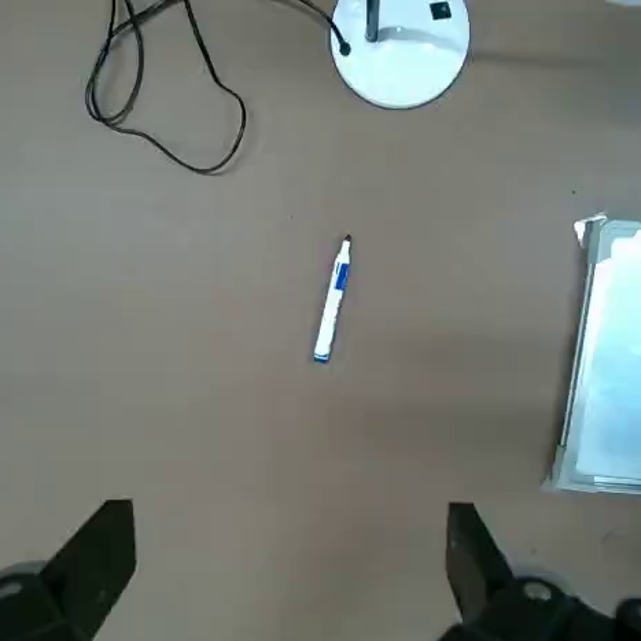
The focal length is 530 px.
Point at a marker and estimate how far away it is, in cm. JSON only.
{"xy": [342, 261], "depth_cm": 55.1}
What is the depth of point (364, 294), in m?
0.566
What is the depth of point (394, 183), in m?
0.554
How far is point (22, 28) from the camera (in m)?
0.528
